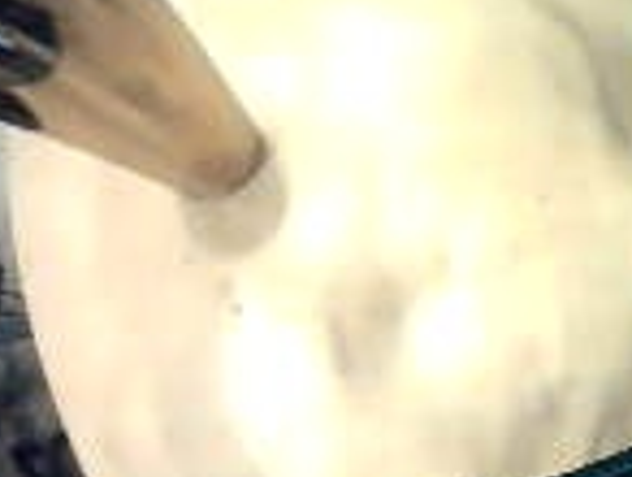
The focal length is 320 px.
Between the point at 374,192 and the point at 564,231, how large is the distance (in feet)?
0.67

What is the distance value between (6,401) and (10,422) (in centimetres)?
11.6

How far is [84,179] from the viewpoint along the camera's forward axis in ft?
1.12

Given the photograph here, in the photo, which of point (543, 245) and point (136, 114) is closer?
point (136, 114)

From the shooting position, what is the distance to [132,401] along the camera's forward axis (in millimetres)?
300

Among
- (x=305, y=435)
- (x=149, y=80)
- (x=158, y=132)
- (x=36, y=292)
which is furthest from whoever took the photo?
(x=36, y=292)

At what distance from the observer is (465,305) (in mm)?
297

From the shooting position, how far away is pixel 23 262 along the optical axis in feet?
1.09

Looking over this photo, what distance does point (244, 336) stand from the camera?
304 millimetres

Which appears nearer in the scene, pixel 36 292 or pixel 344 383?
pixel 344 383

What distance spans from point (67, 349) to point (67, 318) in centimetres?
3.8

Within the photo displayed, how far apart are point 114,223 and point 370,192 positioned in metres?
0.27

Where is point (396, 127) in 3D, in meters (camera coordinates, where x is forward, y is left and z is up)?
(0.325, -0.077, 0.111)

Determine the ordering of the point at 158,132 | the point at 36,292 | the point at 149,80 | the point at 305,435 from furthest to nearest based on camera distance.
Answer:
the point at 36,292, the point at 305,435, the point at 158,132, the point at 149,80

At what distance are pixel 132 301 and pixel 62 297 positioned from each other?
0.345ft

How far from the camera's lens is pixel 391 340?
11.66 inches

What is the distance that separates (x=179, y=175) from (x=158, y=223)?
0.10 meters

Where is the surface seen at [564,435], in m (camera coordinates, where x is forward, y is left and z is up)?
(0.267, -0.294, -0.195)

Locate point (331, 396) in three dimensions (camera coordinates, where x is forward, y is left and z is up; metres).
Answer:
(0.291, -0.017, -0.153)

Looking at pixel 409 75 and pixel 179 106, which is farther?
pixel 409 75

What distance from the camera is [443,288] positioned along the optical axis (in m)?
0.30

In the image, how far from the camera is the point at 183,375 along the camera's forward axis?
0.30 metres

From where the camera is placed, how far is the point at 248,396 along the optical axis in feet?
0.97
